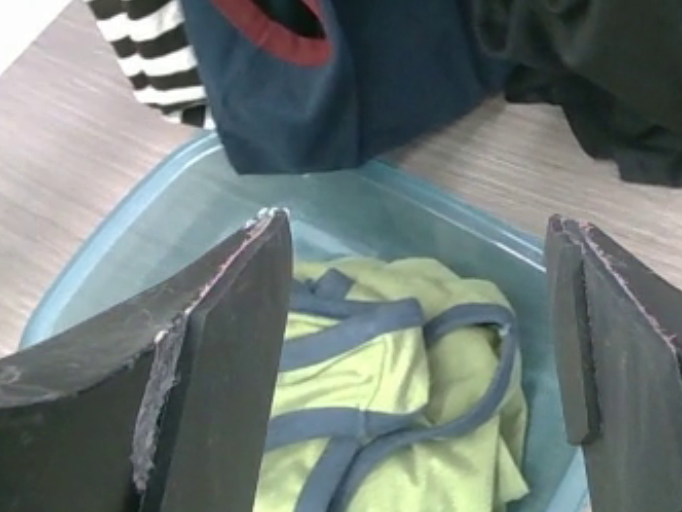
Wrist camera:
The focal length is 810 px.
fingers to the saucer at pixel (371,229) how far not in frame
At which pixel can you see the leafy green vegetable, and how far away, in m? no leafy green vegetable in view
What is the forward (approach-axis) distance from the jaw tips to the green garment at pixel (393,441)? around 0.071m
